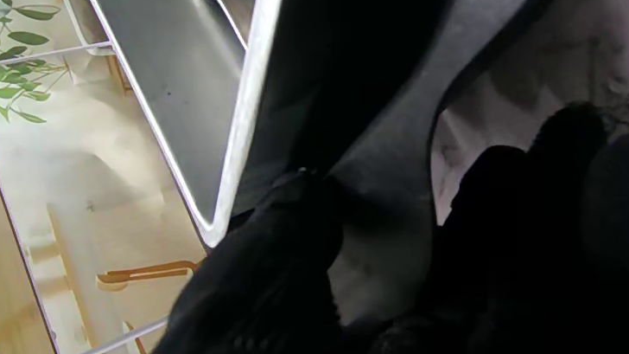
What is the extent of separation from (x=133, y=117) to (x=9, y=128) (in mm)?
192

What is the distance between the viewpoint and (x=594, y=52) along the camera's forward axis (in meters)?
0.111

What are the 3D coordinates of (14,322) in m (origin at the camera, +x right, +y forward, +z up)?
(-0.186, 0.320, -0.090)

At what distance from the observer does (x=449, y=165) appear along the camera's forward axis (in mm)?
174

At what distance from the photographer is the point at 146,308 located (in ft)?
2.778

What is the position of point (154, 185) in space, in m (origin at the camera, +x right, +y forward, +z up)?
(-0.292, 0.914, -0.015)

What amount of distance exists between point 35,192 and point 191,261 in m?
0.274

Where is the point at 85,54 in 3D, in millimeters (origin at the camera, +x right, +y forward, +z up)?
(-425, 933, 231)

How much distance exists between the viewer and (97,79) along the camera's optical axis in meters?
0.929

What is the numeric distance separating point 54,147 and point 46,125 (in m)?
0.043

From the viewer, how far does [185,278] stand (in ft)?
2.899

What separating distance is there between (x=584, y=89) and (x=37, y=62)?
3.205 feet

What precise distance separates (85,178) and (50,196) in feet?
0.205

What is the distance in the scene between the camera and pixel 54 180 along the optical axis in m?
0.852

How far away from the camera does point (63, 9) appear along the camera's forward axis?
0.949m

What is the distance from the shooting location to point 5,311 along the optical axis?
30.8cm

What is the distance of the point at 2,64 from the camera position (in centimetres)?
84.9
